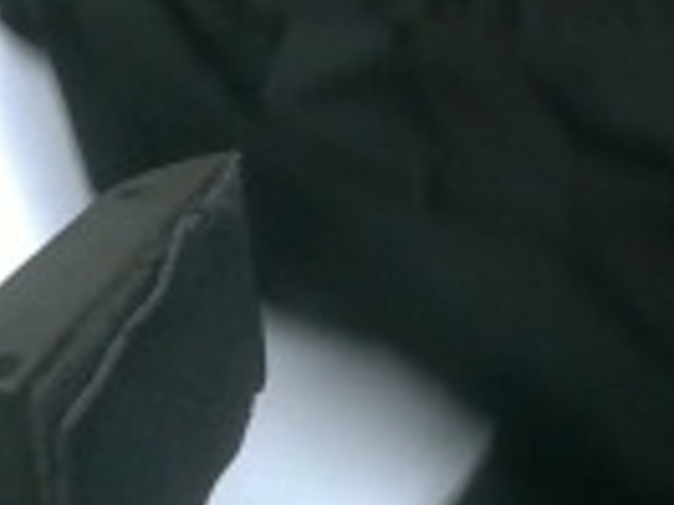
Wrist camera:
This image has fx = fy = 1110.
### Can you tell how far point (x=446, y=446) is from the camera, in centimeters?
Approximately 17 cm.

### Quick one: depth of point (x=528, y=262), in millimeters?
It's 184 mm away.

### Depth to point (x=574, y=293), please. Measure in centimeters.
The camera is 18 cm from point (x=574, y=293).

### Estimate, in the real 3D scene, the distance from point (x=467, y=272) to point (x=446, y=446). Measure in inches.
My estimate is 1 in.

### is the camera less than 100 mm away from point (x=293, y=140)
nope

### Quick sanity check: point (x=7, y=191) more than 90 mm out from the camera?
yep

